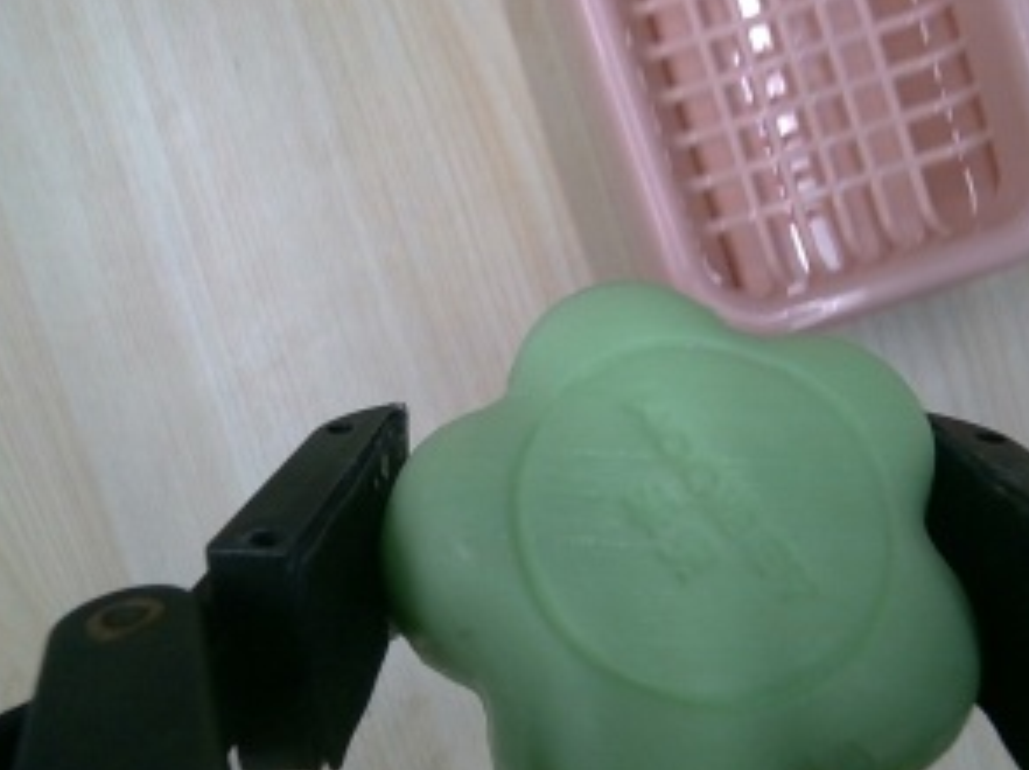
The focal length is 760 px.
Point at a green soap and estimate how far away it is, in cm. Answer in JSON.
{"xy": [673, 582], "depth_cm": 6.5}
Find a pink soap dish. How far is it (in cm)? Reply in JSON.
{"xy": [838, 110], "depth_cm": 16.4}
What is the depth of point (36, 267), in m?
0.180
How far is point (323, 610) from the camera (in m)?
0.067
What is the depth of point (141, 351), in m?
0.181
